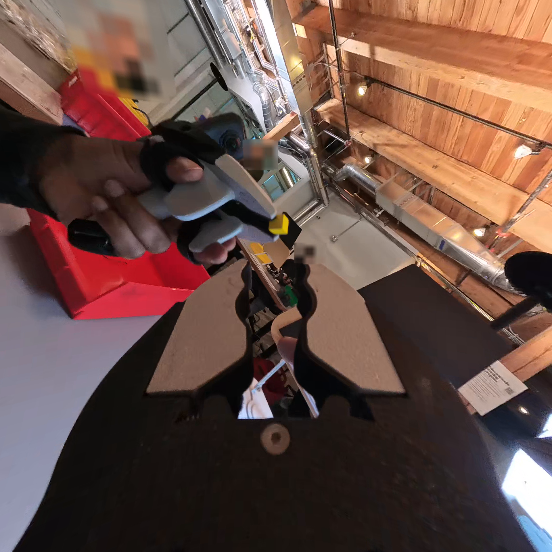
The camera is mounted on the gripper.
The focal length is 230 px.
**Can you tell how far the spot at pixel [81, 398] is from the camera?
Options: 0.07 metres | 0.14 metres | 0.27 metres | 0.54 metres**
0.27 metres

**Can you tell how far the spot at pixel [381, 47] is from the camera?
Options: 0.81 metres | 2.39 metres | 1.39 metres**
2.39 metres

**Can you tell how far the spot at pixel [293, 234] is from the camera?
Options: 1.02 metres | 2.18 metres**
2.18 metres

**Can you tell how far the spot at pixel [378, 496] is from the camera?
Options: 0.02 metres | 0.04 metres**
0.04 metres

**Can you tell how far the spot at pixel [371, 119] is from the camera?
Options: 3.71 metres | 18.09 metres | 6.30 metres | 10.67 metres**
3.71 metres

